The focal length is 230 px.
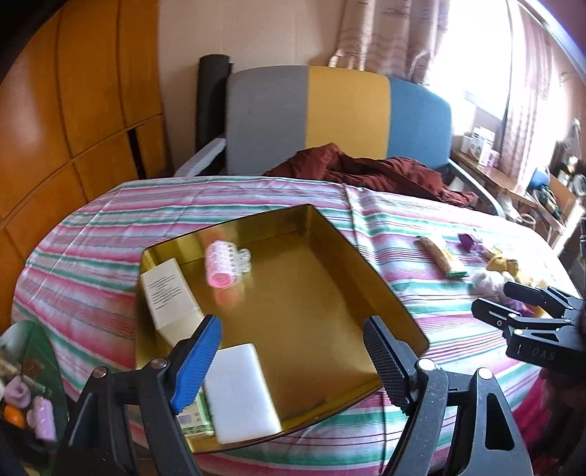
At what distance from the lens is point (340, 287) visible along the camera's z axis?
0.988 ft

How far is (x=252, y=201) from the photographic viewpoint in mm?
465

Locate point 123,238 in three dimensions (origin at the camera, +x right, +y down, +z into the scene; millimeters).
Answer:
(-360, -38, 384)

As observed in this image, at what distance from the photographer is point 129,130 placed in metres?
0.78

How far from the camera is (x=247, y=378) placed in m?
0.19

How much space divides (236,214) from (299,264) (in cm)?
18.2

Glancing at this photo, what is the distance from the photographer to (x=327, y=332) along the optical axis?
10.04 inches

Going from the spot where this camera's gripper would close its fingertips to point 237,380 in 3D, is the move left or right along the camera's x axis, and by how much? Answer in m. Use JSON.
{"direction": "left", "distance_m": 0.051}

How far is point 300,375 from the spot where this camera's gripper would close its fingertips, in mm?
126

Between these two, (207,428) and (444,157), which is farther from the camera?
(444,157)

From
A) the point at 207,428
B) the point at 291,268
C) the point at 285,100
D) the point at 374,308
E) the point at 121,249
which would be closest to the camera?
the point at 207,428

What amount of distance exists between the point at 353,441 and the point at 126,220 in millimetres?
599

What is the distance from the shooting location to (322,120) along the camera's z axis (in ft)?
2.83

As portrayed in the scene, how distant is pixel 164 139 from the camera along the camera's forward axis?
1109 millimetres

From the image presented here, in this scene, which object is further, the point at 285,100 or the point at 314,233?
the point at 285,100

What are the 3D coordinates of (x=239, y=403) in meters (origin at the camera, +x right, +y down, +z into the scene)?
(-0.048, 0.134, 0.170)

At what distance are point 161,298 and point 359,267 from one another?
0.24 m

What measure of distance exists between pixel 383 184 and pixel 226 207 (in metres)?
0.44

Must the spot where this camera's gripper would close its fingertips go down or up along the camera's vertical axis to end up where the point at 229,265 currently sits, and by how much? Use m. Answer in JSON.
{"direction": "up", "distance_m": 0.023}

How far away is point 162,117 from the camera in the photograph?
3.348ft

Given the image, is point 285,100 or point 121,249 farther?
point 285,100

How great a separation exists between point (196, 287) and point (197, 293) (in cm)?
1.1

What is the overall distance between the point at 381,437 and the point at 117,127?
1317 millimetres

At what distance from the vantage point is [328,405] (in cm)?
19.0

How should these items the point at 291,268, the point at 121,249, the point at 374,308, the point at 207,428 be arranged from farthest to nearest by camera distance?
the point at 121,249 → the point at 291,268 → the point at 374,308 → the point at 207,428

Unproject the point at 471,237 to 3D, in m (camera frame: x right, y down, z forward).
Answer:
(0.378, -0.041, 0.359)

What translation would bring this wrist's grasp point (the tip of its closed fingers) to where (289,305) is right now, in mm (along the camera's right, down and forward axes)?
(-2, 28, 152)
